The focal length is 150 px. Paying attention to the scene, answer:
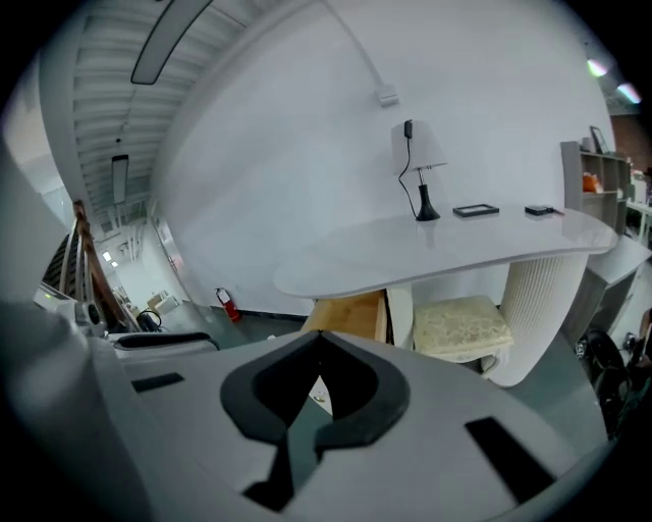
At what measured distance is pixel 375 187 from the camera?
0.723 m

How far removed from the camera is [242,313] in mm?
1805

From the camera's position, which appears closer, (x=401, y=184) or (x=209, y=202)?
(x=401, y=184)

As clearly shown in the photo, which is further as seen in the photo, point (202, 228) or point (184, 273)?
point (184, 273)

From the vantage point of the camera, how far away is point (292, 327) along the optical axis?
1367mm

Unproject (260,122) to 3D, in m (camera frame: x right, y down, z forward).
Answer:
(-0.410, -0.859, 0.759)

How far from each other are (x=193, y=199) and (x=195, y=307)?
2558 millimetres

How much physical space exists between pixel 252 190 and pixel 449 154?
1.201m

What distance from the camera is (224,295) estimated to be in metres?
1.656

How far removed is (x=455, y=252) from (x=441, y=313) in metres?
0.369

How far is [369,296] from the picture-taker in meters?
0.517

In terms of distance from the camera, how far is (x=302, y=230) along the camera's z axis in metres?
0.989

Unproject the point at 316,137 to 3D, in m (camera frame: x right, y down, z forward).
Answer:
(-0.043, -0.646, 0.708)

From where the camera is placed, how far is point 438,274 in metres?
0.258

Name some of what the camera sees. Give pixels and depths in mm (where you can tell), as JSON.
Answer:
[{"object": "black lamp", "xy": [418, 179]}, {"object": "cushioned stool", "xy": [459, 327], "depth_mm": 414}]

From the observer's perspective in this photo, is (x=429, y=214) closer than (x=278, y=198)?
Yes

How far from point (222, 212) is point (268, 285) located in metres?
0.788

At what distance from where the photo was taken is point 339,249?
0.557 metres
